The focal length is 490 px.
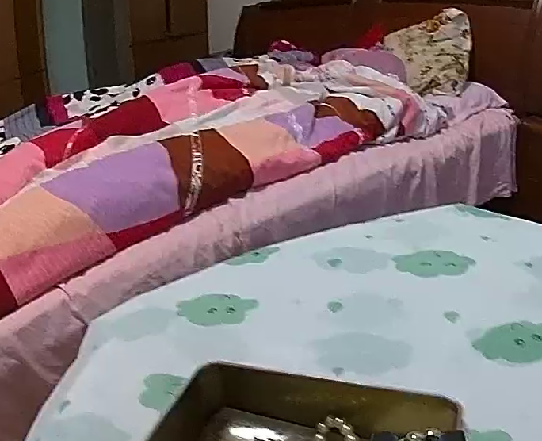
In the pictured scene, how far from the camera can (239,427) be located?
26.8 centimetres

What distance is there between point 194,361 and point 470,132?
4.371 feet

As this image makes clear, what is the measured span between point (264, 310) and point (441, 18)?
5.558 ft

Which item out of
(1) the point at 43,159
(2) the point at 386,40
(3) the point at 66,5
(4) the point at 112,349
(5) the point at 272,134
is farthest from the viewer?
(3) the point at 66,5

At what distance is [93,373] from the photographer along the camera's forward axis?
334 mm

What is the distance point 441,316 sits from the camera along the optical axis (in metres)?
0.34

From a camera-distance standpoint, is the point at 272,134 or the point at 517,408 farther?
the point at 272,134

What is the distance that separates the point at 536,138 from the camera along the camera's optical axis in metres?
1.47

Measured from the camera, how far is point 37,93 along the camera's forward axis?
276.4 centimetres

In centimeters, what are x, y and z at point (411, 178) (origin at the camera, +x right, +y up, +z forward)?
(35.9, 11.5, 123.3)

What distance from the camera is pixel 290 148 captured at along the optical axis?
3.768ft

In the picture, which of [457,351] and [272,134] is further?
[272,134]

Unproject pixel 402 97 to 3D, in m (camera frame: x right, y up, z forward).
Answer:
(0.363, 0.367, 1.368)

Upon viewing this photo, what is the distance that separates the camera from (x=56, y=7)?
3.39 metres

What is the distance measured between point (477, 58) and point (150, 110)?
120.8cm

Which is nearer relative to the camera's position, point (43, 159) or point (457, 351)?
point (457, 351)

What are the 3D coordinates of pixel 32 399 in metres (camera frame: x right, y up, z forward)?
(-0.418, -0.262, 0.712)

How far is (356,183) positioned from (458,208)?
0.65m

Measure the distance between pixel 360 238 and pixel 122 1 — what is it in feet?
10.54

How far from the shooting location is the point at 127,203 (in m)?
0.89

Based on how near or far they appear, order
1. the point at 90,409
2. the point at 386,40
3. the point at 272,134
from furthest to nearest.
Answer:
the point at 386,40 > the point at 272,134 > the point at 90,409

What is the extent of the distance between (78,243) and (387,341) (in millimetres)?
656

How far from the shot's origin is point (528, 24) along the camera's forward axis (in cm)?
150.9
